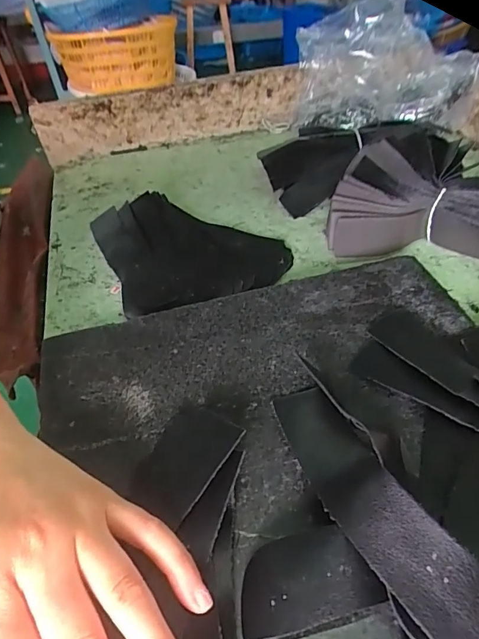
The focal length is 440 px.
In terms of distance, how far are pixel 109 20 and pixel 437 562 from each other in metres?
2.499

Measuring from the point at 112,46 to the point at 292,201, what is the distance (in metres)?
2.114

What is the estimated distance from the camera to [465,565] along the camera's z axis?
17.0cm

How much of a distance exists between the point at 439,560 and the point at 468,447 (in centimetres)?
7.9

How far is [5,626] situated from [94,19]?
240.6 cm

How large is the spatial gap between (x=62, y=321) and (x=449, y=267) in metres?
0.341

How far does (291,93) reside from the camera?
0.625 meters

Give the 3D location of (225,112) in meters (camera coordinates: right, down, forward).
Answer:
(-0.019, -0.287, 0.620)

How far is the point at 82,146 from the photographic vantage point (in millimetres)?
591

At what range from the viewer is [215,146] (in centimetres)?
60.2

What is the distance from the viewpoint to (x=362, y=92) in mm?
583

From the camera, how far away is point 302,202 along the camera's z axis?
46.4 centimetres

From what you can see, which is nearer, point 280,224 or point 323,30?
point 280,224

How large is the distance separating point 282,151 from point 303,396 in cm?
33.5

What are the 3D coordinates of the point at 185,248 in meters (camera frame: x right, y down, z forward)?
(-0.051, -0.066, 0.416)

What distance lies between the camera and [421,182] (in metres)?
0.424

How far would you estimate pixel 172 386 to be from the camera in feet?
0.923

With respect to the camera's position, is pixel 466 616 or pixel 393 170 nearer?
pixel 466 616

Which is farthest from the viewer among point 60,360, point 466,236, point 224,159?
point 224,159

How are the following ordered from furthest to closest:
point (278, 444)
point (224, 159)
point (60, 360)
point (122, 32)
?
1. point (122, 32)
2. point (224, 159)
3. point (60, 360)
4. point (278, 444)

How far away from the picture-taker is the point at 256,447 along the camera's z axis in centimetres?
24.6

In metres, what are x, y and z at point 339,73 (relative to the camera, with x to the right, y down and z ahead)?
(0.136, -0.331, 0.602)

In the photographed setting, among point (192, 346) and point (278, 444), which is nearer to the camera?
point (278, 444)
